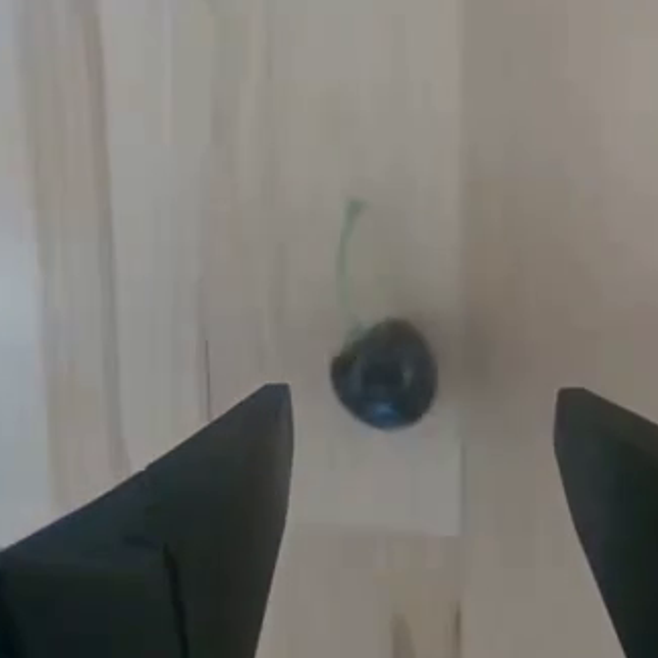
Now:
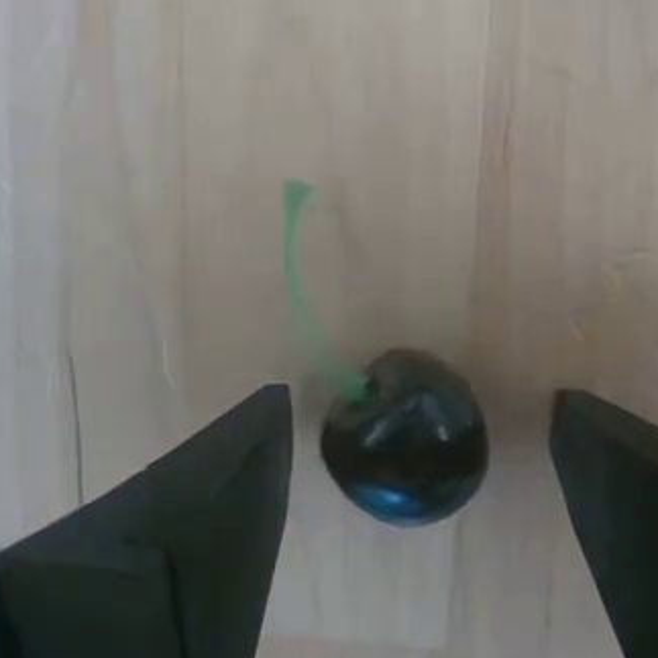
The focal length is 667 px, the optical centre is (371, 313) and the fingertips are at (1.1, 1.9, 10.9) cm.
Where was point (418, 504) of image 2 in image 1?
[398, 414]
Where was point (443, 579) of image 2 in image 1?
[453, 481]
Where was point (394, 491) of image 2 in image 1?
[384, 403]
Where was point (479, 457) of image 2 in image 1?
[432, 381]
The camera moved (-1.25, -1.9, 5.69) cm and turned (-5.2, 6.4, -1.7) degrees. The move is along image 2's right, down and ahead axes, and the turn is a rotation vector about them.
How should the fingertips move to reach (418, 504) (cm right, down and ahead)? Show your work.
In image 1: (398, 414)
Lens distortion: small
With the camera's turn undone = (398, 414) rotated by (5.2, -6.4, 1.7) degrees = (321, 352)
Parallax in y = 352 - 504 = -152 px
Pixels from centre = 352 - 313 = 39 px
Depth = (focal length * move down - pixels from centre * move ahead) / parallax = (667 * (-1.9) - 39 * 5.69) / (-152) = (-1267.3 - 221.91) / (-152) = -1489.21 / (-152) = 9.8 cm
Right of the camera = (x - centre x) * depth / focal length = (418 - 371) * 9.8 / 667 = 0.7 cm
Down from the camera = (y - centre y) * depth / focal length = (504 - 313) * 9.8 / 667 = 2.8 cm
From the fingertips = (right, down, depth) - fingertips = (0.7, 2.8, 9.8) - (1.1, 1.9, 10.9) = (-0.4, 0.9, -1.1) cm
Between the fingers? yes
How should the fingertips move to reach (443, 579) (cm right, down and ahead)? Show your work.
In image 1: (453, 481)
Lens distortion: small
With the camera's turn undone = (453, 481) rotated by (5.2, -6.4, 1.7) degrees = (373, 418)
Parallax in y = 418 - 579 = -161 px
Pixels from centre = 418 - 313 = 105 px
Depth = (focal length * move down - pixels from centre * move ahead) / parallax = (667 * (-1.9) - 105 * 5.69) / (-161) = (-1267.3 - 597.45) / (-161) = -1864.75 / (-161) = 11.6 cm
Right of the camera = (x - centre x) * depth / focal length = (443 - 371) * 11.6 / 667 = 1.3 cm
Down from the camera = (y - centre y) * depth / focal length = (579 - 313) * 11.6 / 667 = 4.6 cm
From the fingertips = (right, down, depth) - fingertips = (1.3, 4.6, 11.6) - (1.1, 1.9, 10.9) = (0.2, 2.7, 0.7) cm
Between the fingers? no
